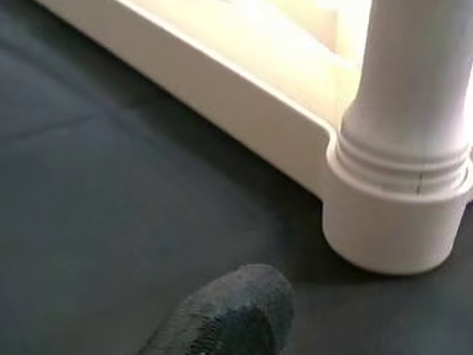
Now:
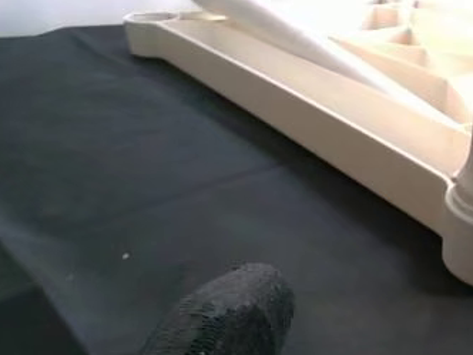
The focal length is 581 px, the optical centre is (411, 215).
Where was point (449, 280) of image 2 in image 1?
[330, 259]
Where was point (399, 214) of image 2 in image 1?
[274, 172]
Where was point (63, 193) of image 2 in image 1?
out of view
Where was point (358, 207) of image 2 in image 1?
[222, 162]
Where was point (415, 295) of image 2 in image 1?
[287, 279]
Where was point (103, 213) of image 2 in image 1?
out of view
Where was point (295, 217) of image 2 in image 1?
[137, 174]
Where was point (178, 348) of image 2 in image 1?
on the gripper
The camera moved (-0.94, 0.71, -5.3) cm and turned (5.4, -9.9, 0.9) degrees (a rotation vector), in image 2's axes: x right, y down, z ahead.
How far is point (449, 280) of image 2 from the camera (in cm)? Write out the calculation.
Same point in image 1: (330, 259)
Lens distortion: small
Corrected for the turn = (330, 259) rotated by (-5.4, 9.9, -0.9) degrees = (432, 315)
Disparity in y = 315 - 280 = 35 px
Pixels from centre = 315 - 215 = 100 px
Depth = (focal length * move down - pixels from centre * move ahead) / disparity = (581 * 0.71 - 100 * (-5.3)) / 35 = (412.51 - (-530)) / 35 = 942.51 / 35 = 26.9 cm
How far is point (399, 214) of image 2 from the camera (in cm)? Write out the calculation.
Same point in image 1: (274, 172)
Lens distortion: small
Corrected for the turn = (274, 172) rotated by (-5.4, 9.9, -0.9) degrees = (377, 229)
Disparity in x = 377 - 399 = -22 px
Pixels from centre = 377 - 411 = -34 px
Depth = (focal length * move right - pixels from centre * move ahead) / disparity = (581 * (-0.94) - (-34) * (-5.3)) / (-22) = (-546.14 - 180.2) / (-22) = -726.34 / (-22) = 33.0 cm
